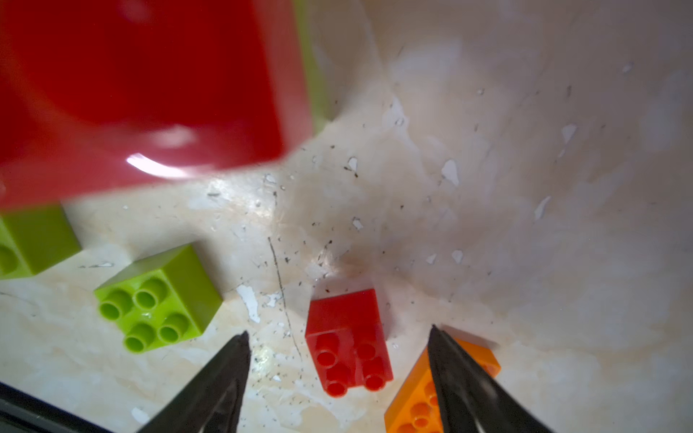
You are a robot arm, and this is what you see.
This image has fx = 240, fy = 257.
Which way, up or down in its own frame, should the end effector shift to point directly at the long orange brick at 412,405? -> down
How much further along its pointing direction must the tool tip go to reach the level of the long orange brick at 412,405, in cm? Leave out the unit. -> 0.7
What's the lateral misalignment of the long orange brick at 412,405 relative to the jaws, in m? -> 0.038 right
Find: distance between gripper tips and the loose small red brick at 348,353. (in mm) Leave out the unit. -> 7
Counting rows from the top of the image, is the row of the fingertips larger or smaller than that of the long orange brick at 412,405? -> smaller
